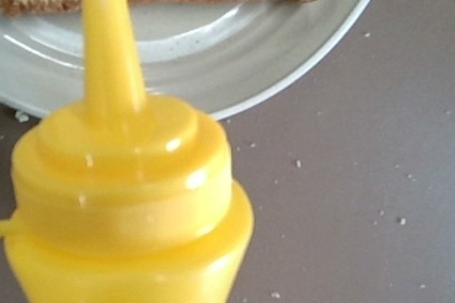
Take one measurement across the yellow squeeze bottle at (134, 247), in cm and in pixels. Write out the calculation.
Real span ≈ 3.9 cm
Endpoints: (15, 212), (232, 276)
Span in the image = sqrt((232 - 15)^2 + (276 - 212)^2) = 226 px
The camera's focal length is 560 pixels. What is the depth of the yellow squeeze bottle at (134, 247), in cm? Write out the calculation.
Distance = focal length * real span / span in the image = 560 * 3.9 / 226 = 9.7 cm
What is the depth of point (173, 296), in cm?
9.3
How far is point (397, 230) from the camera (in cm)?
28.0
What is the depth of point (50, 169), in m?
0.091
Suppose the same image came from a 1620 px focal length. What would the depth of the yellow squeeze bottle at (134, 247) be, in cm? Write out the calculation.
Distance = focal length * real span / span in the image = 1620 * 3.9 / 226 = 28.0 cm
